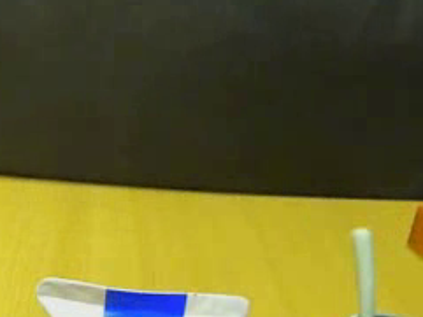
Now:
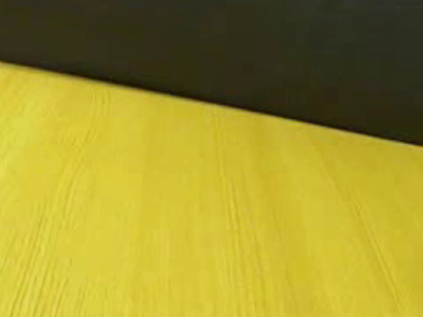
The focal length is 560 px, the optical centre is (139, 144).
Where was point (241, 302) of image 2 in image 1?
out of view
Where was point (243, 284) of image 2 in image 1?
out of view
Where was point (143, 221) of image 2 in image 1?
out of view
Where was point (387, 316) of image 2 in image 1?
out of view
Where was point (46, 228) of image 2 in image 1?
out of view
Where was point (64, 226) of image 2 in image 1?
out of view
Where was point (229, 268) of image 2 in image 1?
out of view
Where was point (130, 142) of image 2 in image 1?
out of view
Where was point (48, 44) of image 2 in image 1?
out of view
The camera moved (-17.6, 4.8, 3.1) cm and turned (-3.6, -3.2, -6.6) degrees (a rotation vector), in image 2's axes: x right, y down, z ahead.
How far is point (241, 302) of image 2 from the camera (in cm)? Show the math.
Match in image 1: out of view, so can't triangulate
Depth by eye ≈ 36.2 cm
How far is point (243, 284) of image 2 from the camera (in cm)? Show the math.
Match in image 1: out of view, so can't triangulate
Depth by eye ≈ 38.1 cm
